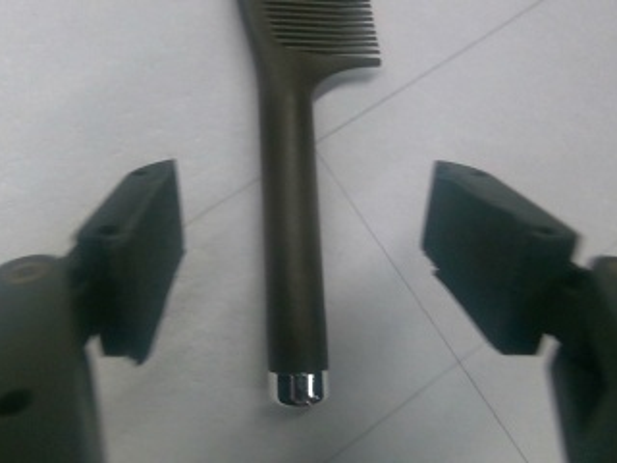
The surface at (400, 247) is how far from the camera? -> 0.151 m
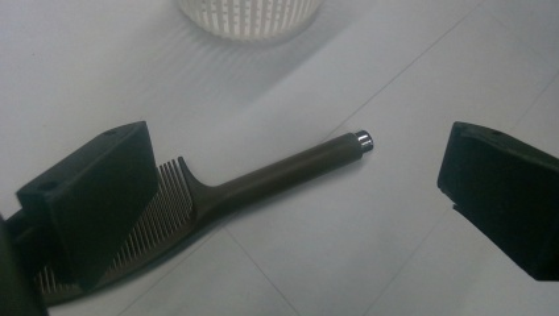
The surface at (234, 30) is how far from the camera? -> 0.196 m
